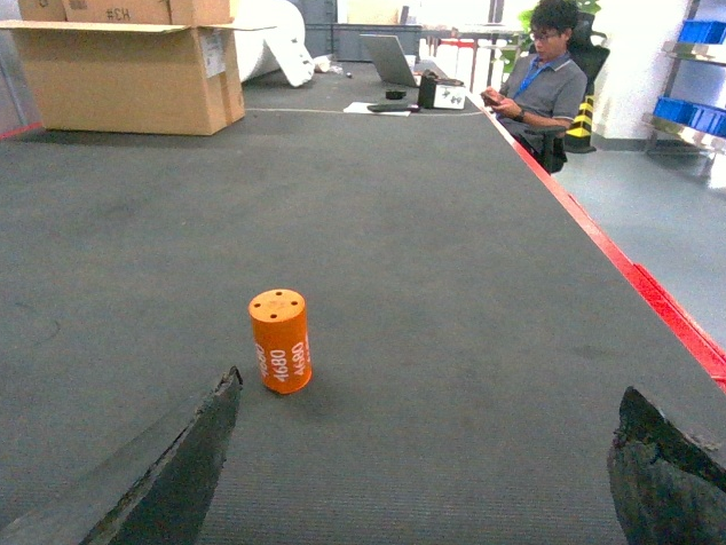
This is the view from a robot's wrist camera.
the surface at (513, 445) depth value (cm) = 35.4
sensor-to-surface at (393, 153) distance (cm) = 107.1
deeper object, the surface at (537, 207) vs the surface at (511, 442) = surface at (537, 207)
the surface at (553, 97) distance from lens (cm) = 228.9
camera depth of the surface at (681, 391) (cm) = 40.8
